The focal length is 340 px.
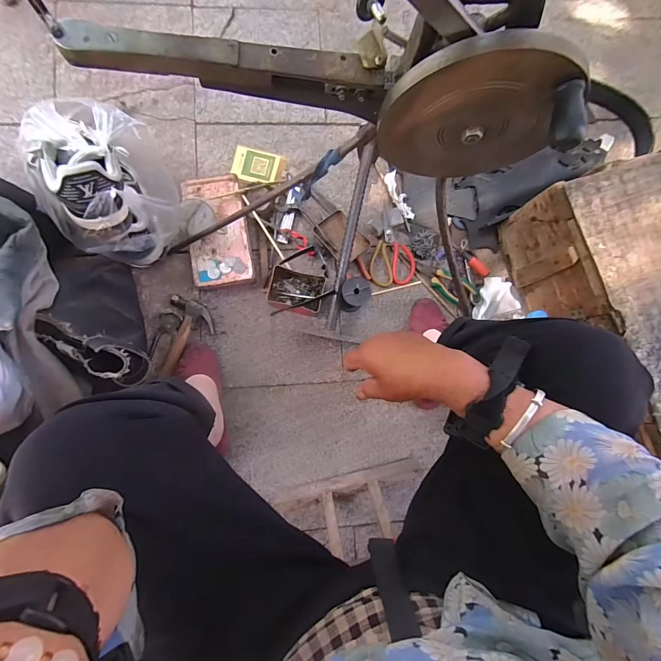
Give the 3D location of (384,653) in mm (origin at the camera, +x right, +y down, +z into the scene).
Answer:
(36, 213, 222)

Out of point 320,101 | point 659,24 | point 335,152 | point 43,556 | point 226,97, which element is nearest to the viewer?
point 43,556

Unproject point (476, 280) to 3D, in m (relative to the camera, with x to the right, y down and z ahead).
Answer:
(0.336, -0.115, 0.773)

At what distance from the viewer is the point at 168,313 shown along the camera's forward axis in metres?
0.707

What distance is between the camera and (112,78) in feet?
2.424

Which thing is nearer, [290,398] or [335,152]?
[335,152]

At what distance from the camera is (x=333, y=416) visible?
0.724 metres

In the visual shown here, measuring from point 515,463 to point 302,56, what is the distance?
0.385 meters

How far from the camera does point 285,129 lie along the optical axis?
0.764 metres

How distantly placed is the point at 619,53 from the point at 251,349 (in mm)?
1148

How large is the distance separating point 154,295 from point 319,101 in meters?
0.561

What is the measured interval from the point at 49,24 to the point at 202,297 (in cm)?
49.5

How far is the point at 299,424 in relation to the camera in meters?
0.713

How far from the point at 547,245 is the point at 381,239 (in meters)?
0.321

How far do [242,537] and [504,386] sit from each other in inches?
11.35

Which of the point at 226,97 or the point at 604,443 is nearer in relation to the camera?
the point at 604,443

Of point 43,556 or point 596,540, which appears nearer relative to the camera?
point 43,556

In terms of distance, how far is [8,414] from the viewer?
458 millimetres

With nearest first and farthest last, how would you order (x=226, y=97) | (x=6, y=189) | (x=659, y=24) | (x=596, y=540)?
(x=596, y=540), (x=6, y=189), (x=226, y=97), (x=659, y=24)

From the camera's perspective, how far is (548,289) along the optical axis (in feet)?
2.192

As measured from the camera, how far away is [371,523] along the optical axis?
712mm

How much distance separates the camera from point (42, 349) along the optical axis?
478mm

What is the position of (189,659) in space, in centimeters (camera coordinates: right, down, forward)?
(-11.4, 26.5, 27.0)
